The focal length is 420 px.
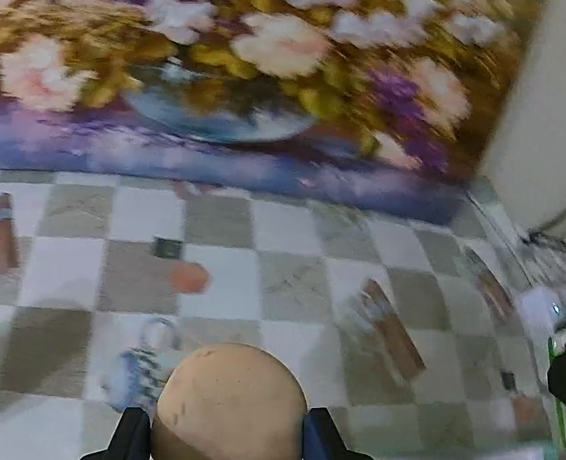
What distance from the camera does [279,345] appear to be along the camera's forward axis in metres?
0.297

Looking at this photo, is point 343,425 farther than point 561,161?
No

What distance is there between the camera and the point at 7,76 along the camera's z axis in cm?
28.9

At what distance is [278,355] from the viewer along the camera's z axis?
291mm

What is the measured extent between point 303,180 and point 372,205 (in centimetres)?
8.4

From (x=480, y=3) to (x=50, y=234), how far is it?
44.6 cm

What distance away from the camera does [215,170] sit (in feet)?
1.271

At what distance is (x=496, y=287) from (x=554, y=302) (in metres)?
0.084

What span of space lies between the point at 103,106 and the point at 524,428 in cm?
49.0

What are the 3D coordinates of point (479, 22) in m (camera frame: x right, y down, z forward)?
(0.195, -0.209, 0.336)

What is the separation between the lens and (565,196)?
1.864ft

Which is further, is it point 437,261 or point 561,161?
point 561,161

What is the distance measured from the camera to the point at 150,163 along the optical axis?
0.371 metres

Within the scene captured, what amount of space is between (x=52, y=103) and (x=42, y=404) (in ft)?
0.836

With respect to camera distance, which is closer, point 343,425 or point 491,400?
point 343,425

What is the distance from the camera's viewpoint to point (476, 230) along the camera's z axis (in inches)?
19.38

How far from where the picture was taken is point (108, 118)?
338mm

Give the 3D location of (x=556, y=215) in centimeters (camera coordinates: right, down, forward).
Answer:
(46.2, -4.8, 58.7)

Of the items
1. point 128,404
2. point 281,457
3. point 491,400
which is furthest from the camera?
point 491,400

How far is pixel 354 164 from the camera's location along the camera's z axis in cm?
40.9

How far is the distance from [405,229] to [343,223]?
0.080 metres

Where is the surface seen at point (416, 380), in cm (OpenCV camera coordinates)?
(11.3, 11.8, 31.3)

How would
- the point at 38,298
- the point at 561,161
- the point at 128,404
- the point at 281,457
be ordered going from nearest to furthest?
the point at 281,457 → the point at 128,404 → the point at 38,298 → the point at 561,161
